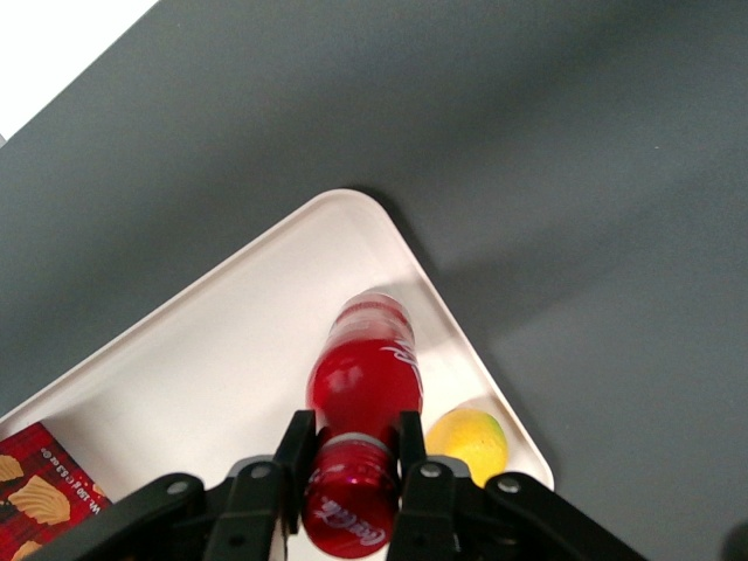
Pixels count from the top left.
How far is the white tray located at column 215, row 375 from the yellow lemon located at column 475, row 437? Roughly 0.186 meters
